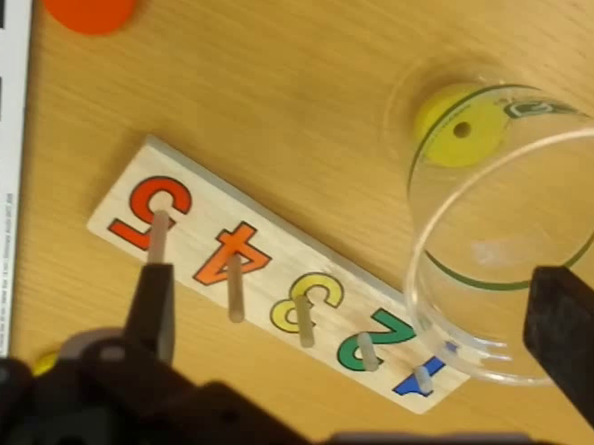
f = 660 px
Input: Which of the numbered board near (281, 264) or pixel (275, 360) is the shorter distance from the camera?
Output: the numbered board near (281, 264)
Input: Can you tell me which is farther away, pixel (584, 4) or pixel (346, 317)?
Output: pixel (346, 317)
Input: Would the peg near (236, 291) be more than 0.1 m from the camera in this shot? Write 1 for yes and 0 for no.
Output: 1
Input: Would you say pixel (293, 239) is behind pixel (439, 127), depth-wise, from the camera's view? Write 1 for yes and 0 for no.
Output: 1
